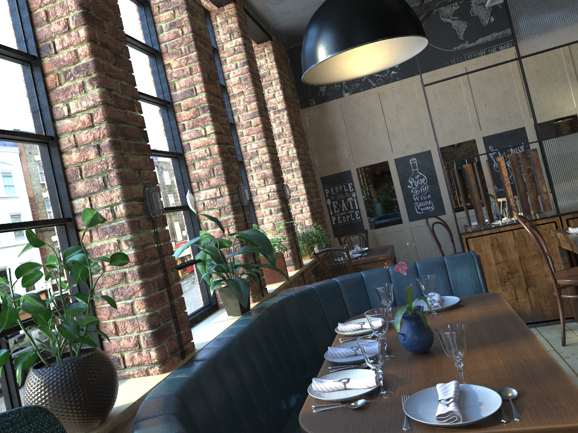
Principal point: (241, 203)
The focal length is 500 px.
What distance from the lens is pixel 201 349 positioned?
2.21 metres

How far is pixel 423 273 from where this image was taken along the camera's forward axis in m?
3.11

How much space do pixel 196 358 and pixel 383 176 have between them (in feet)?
14.5

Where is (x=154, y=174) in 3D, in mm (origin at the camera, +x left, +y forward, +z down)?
(393, 2235, -131)

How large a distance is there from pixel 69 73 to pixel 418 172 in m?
4.68

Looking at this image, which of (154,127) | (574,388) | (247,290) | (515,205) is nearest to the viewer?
(574,388)

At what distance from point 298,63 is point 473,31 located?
1.99 m

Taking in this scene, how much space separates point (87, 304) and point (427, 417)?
1.12 metres

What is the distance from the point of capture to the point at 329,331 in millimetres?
3092

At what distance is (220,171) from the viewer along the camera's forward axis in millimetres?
3124

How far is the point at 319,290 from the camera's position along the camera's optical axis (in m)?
3.18

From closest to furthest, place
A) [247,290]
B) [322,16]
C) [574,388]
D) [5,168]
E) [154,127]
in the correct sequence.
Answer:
1. [574,388]
2. [5,168]
3. [322,16]
4. [247,290]
5. [154,127]

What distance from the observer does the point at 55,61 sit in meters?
2.04

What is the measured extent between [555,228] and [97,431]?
3.73 meters

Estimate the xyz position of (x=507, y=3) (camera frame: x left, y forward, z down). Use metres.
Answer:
(-2.08, 3.91, -1.58)

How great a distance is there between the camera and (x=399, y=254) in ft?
19.4

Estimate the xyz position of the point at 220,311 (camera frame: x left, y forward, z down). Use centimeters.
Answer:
(13, 307, 67)

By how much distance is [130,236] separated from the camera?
1970 mm

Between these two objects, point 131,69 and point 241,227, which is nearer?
point 131,69

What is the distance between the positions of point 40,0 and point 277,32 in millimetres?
3934

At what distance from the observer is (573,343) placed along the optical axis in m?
3.43

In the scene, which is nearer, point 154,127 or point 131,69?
point 131,69

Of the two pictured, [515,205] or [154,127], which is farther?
[515,205]
